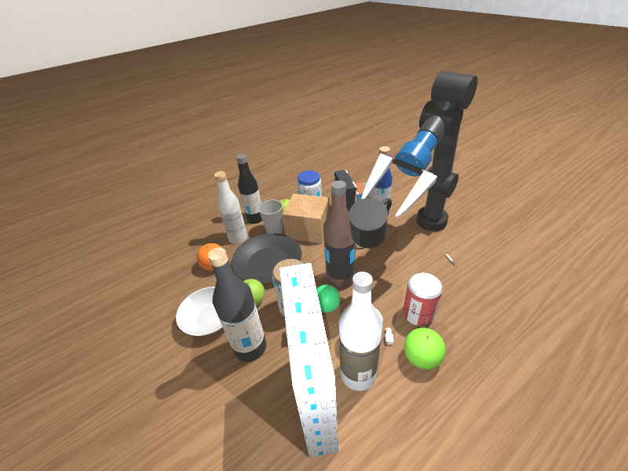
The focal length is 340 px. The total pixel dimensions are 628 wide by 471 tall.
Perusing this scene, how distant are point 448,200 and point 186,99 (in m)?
1.692

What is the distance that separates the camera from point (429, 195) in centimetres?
98.2

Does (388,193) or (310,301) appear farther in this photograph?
(388,193)

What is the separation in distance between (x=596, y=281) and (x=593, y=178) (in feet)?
1.719

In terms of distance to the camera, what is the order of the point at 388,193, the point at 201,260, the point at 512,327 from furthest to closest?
the point at 388,193 → the point at 201,260 → the point at 512,327

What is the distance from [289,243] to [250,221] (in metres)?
0.186

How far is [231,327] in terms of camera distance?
662 millimetres

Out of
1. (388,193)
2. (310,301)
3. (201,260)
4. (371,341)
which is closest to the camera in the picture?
(310,301)

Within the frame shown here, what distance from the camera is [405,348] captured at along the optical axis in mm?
702

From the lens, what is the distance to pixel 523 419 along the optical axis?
629 millimetres

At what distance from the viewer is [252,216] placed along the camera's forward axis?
1.093 metres

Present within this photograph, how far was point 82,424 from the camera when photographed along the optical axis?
674mm

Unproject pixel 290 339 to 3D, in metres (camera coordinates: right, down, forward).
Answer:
(-0.031, 0.141, 0.458)

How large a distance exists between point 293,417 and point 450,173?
710 millimetres

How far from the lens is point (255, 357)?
74.8 centimetres

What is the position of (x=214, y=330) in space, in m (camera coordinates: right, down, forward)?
(-0.227, 0.218, 0.773)

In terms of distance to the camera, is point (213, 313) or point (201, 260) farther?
point (201, 260)

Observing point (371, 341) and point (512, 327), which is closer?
point (371, 341)

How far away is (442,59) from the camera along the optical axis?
7.649 ft

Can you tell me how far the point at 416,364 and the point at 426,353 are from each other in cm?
3.7

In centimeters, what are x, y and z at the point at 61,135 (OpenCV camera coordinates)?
(-131.9, -52.3, 176.8)

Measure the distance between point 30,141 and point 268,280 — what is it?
1682 mm

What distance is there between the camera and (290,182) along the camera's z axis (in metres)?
1.287
